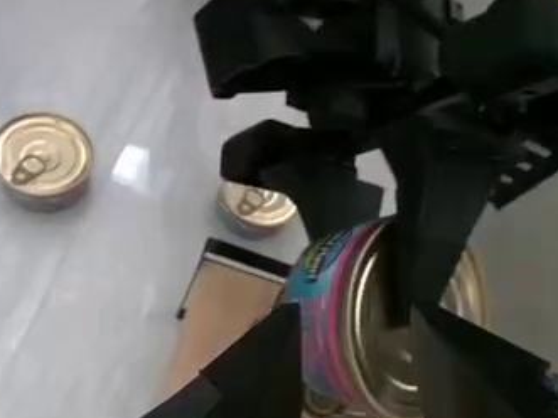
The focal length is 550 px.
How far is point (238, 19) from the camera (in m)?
0.193
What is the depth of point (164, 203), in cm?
55.6
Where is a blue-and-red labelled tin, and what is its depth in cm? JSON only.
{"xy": [359, 369], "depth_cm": 18.4}
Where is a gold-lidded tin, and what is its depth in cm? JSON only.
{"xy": [41, 147], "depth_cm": 49.2}
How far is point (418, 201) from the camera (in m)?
0.196
